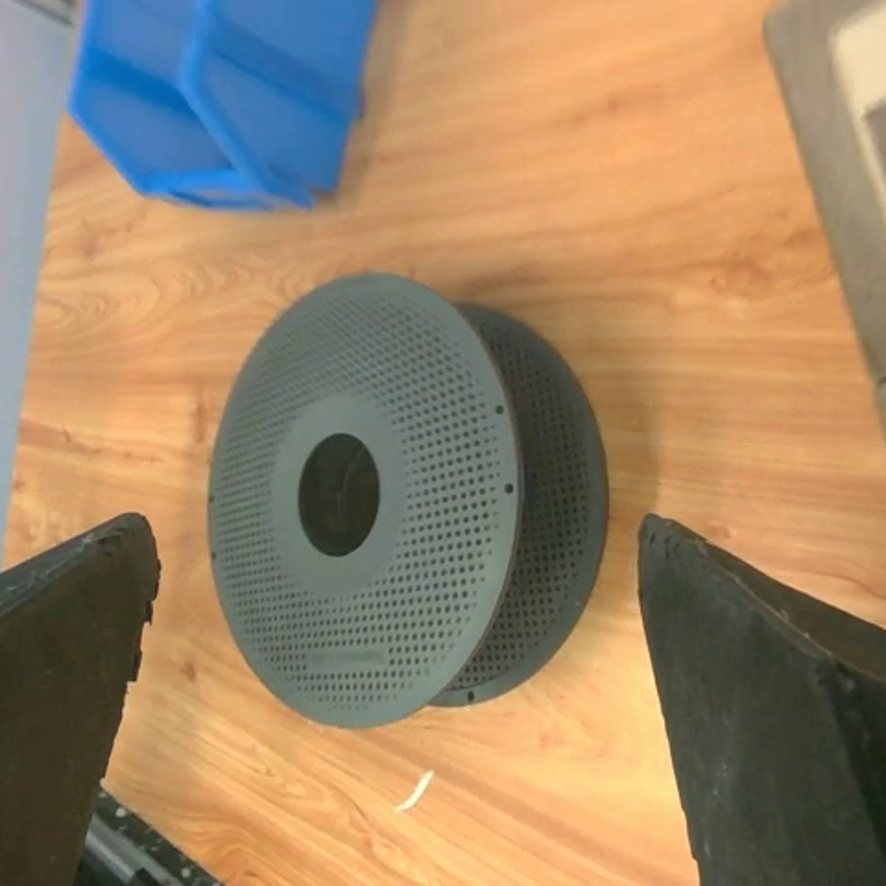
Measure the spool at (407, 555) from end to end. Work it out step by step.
Physical size ≈ 17.5 cm
Opposite edges: (407, 281), (407, 713)
Size in the image = 713 - 281 = 432 px
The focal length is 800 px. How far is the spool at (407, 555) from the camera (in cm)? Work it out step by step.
Depth = focal length · physical size / size in the image = 800 · 17.5 / 432 = 32.4 cm
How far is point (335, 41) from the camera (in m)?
0.45
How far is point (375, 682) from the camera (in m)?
0.32
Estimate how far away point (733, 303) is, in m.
0.31
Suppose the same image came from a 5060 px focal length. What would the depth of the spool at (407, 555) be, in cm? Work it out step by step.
Depth = focal length · physical size / size in the image = 5060 · 17.5 / 432 = 205.0 cm
